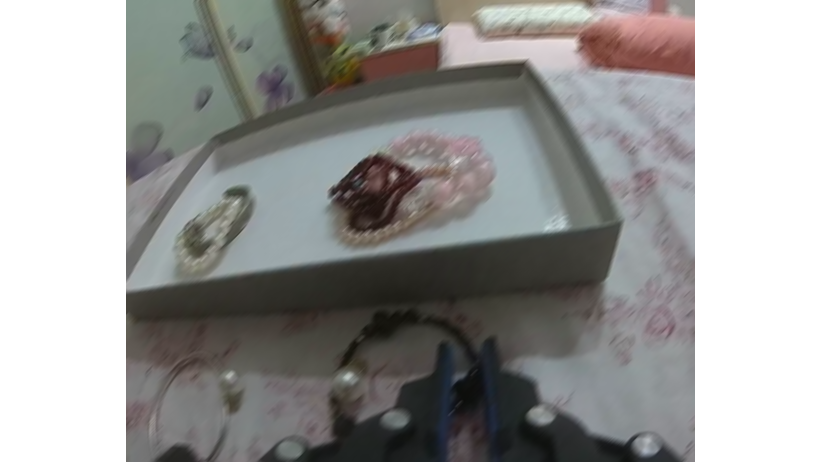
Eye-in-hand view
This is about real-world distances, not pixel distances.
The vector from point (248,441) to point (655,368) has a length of 0.17 m.
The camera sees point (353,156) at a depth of 0.26 m.
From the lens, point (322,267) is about 0.13 m away.
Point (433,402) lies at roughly 0.08 m from the camera.
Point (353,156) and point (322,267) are 0.14 m apart.
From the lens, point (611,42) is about 0.89 m away.
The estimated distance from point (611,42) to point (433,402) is 1.25 m.
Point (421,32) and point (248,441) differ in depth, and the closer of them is point (248,441).
